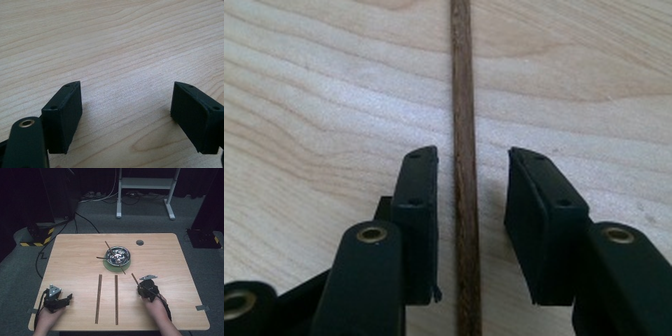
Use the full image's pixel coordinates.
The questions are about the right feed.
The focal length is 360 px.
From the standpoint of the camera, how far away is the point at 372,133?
0.390ft

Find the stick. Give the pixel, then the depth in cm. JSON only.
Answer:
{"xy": [463, 67], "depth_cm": 12.8}

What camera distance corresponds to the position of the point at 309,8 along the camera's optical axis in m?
0.13

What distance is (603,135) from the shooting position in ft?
0.40

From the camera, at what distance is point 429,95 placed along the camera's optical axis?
124mm

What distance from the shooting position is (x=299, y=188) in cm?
11.2

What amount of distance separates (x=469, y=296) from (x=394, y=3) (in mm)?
107

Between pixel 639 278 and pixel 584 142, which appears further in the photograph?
pixel 584 142

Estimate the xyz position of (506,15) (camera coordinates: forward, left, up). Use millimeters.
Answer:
(136, -22, 58)

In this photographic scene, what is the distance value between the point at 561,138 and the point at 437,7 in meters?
0.07

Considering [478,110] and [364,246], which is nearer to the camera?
[364,246]

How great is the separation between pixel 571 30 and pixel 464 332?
0.11m

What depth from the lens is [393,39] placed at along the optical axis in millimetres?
131

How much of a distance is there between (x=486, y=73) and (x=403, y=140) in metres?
0.04

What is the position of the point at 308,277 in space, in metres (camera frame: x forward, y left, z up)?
(0.104, 0.040, -0.031)

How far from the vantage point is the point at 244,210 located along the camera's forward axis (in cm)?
10.9

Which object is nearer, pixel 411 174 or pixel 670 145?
pixel 411 174

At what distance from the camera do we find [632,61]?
133mm
